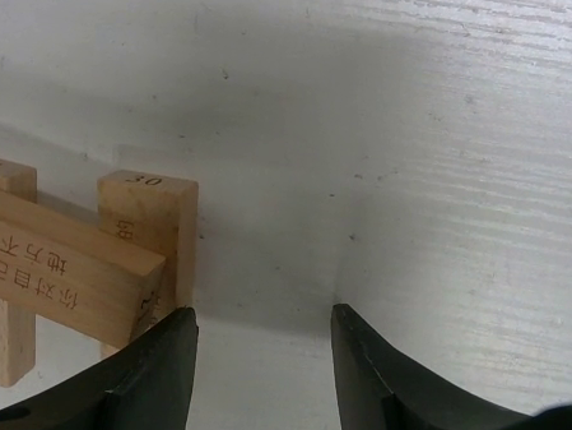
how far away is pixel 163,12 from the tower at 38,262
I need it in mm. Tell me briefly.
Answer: Best guess: 73 mm.
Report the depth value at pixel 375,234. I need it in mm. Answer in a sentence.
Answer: The camera is 141 mm from pixel 375,234.
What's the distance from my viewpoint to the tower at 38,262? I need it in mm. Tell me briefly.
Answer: Roughly 129 mm from the viewpoint.
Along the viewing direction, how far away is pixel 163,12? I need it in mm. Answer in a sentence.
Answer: It's 135 mm away.
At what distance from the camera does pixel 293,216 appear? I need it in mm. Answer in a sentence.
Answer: Its depth is about 144 mm.
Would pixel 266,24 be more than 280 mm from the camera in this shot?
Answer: No
